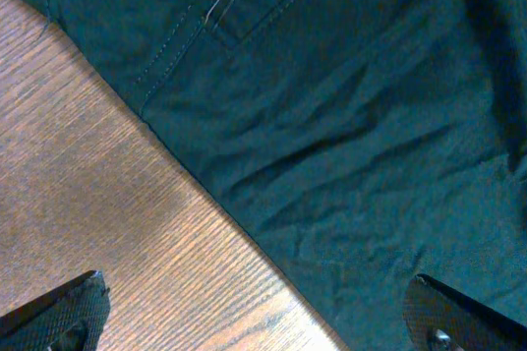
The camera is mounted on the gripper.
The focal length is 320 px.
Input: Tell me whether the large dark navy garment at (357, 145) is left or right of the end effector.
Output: right
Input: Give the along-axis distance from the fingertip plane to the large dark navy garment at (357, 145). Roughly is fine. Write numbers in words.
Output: five inches
